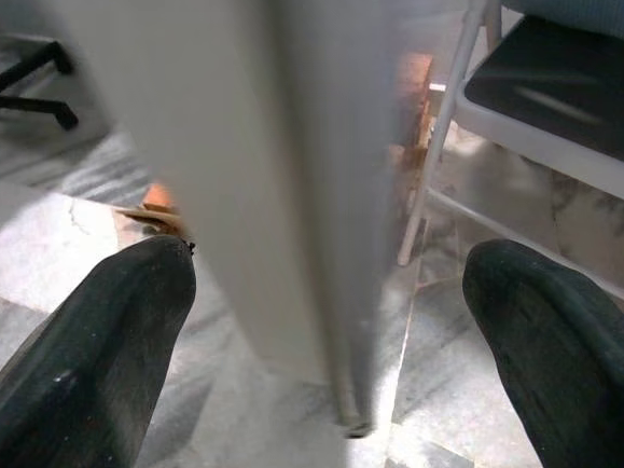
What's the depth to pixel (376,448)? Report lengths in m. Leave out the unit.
0.694
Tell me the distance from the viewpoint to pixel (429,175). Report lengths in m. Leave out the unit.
0.697
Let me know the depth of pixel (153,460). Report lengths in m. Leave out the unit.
0.711
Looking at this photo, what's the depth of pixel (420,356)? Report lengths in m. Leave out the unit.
0.768
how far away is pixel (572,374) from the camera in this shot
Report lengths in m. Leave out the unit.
0.065
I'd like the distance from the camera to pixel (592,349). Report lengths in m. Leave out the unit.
0.062
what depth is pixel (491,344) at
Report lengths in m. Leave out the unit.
0.091
